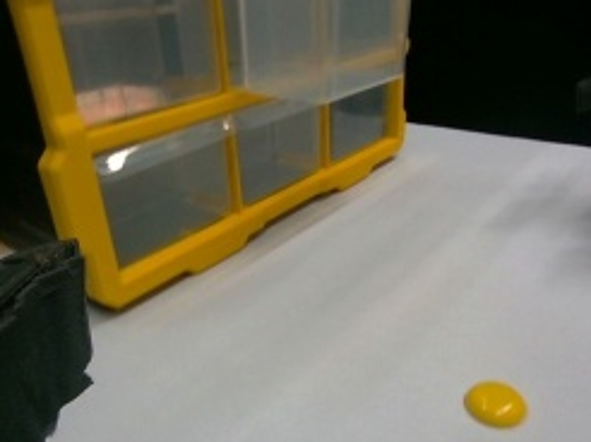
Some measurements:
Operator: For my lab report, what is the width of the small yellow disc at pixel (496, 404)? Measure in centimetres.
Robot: 2.9
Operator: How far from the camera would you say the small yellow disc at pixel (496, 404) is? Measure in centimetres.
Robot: 25.4
